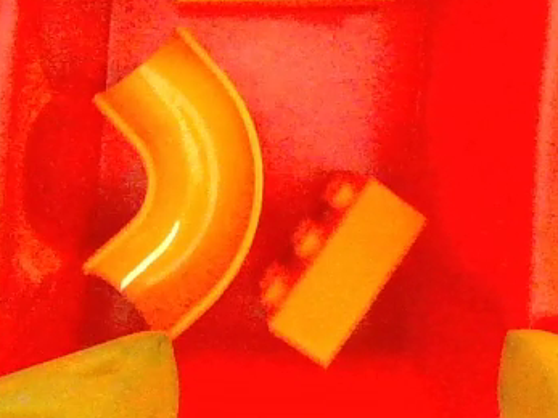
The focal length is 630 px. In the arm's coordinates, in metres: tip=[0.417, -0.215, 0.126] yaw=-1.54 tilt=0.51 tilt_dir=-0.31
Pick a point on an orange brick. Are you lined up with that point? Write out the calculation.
Orange brick: pixel (343, 267)
Going straight down, the gripper lands at: (282, 267)
Offset right in the picture: about 0.015 m
Offset up in the picture: about 0.001 m
Picture right, in the arm's axes = (cos(yaw), sin(yaw)) = (cos(-1.54), sin(-1.54)) = (0.031, -1.000)
Picture up, in the arm's axes = (-sin(yaw), cos(yaw)) = (1.000, 0.031)
Move = offset right * picture right + offset up * picture up = 0.015 * (0.031, -1.000) + 0.001 * (1.000, 0.031) = (0.001, -0.015) m
Goal = tip + move = (0.417, -0.215) + (0.001, -0.015) = (0.418, -0.230) m
Length of the move = sqrt(0.001^2 + (-0.015)^2) = 0.015 m
Lined up (within 0.02 m)? 0.015 < 0.02, so yes
